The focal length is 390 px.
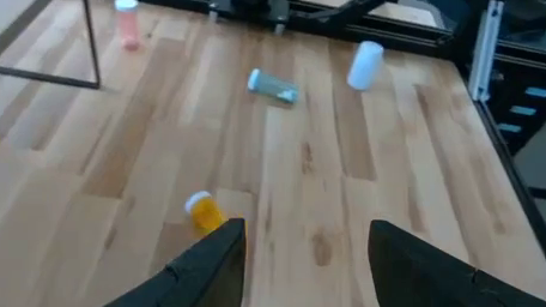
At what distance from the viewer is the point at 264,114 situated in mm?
483

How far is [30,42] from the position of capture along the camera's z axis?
50.2 cm

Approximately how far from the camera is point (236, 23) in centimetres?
62.1

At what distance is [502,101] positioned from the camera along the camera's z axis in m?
0.698

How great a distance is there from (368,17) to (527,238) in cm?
42.4

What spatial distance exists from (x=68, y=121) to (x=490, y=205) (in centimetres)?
48.2

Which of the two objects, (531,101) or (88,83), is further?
(531,101)

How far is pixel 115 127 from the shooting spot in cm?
42.7

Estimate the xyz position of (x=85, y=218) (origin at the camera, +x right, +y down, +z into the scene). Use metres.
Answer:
(-0.167, 0.058, 0.344)

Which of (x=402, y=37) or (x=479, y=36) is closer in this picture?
(x=479, y=36)

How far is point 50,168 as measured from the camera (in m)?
0.375

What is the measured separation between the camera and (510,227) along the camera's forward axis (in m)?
0.423

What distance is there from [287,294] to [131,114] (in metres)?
0.266

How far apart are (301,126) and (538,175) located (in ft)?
6.012

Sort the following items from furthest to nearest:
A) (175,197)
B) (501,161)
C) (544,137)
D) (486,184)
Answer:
(544,137) > (501,161) > (486,184) > (175,197)

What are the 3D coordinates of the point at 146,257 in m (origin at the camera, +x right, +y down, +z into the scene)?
(-0.108, 0.089, 0.329)

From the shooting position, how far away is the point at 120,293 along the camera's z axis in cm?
30.4

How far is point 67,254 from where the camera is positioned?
31.9cm

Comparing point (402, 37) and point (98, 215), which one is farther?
point (402, 37)

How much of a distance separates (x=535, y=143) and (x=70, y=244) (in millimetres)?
2286

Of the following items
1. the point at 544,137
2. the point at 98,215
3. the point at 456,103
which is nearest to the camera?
the point at 98,215

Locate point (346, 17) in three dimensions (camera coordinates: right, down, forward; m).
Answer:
(0.116, -0.213, 0.618)

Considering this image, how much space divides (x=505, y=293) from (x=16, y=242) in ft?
1.188
